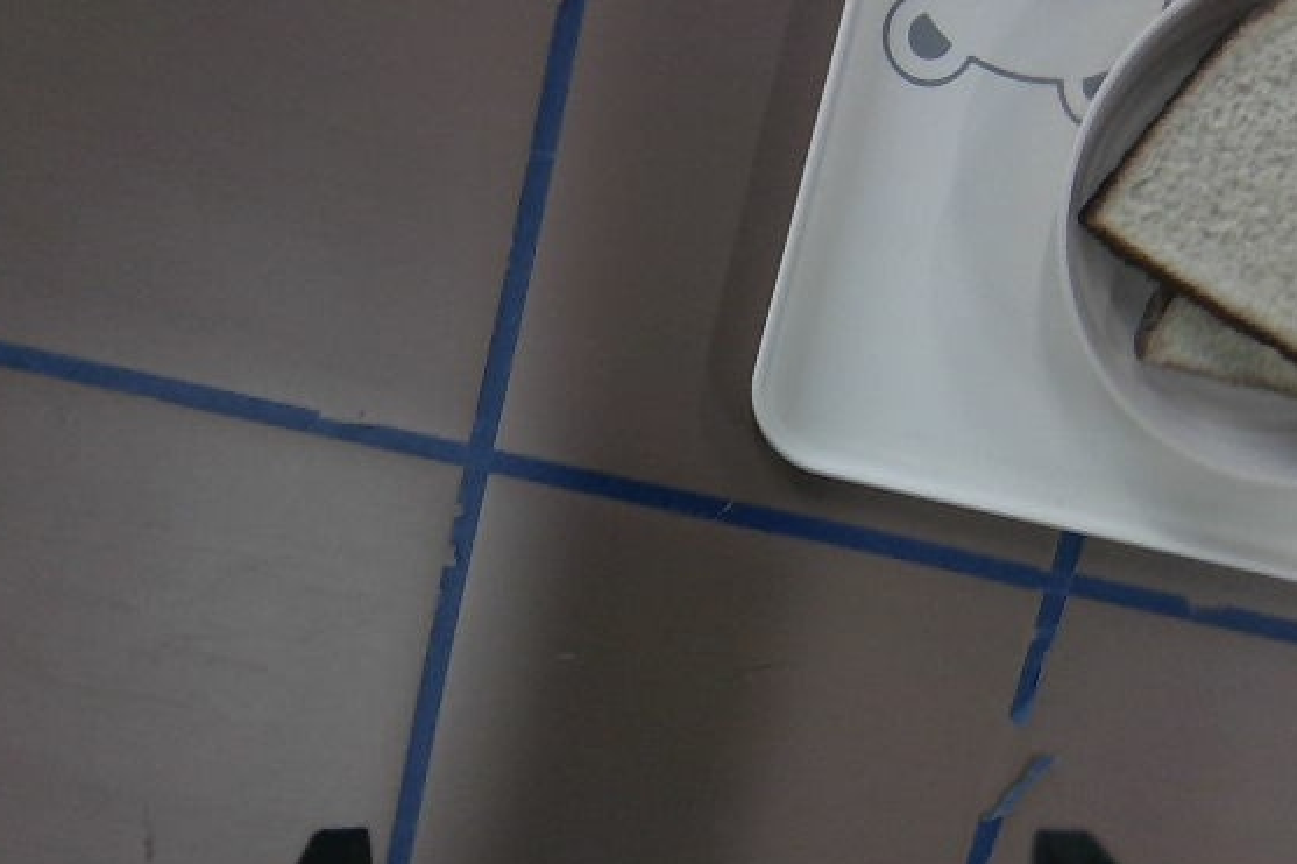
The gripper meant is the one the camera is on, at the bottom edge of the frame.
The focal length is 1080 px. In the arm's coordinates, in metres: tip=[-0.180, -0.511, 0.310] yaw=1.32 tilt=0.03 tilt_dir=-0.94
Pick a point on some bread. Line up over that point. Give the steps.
Bread: pixel (1225, 203)
Where the gripper would land: (653, 505)
Offset right in the image ~ 0.204 m
Offset up in the image ~ 0.119 m
Image right, in the arm's axes = (cos(yaw), sin(yaw)) = (cos(1.32), sin(1.32)) = (0.248, 0.969)
Image up, in the arm's axes = (-sin(yaw), cos(yaw)) = (-0.969, 0.248)
Move = offset right * image right + offset up * image up = 0.204 * (0.248, 0.969) + 0.119 * (-0.969, 0.248) = (-0.065, 0.227) m
Goal = tip + move = (-0.180, -0.511) + (-0.065, 0.227) = (-0.245, -0.284) m
Length of the move = sqrt((-0.065)**2 + 0.227**2) = 0.236 m
Lined up before moving (within 0.02 m)? 0.236 >= 0.02, so no
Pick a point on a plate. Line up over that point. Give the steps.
Plate: pixel (1246, 432)
Where the gripper would land: (653, 505)
Offset right in the image ~ 0.235 m
Offset up in the image ~ 0.034 m
Image right, in the arm's axes = (cos(yaw), sin(yaw)) = (cos(1.32), sin(1.32)) = (0.248, 0.969)
Image up, in the arm's axes = (-sin(yaw), cos(yaw)) = (-0.969, 0.248)
Move = offset right * image right + offset up * image up = 0.235 * (0.248, 0.969) + 0.034 * (-0.969, 0.248) = (0.025, 0.236) m
Goal = tip + move = (-0.180, -0.511) + (0.025, 0.236) = (-0.155, -0.275) m
Length of the move = sqrt(0.025**2 + 0.236**2) = 0.237 m
Lined up before moving (within 0.02 m)? 0.237 >= 0.02, so no
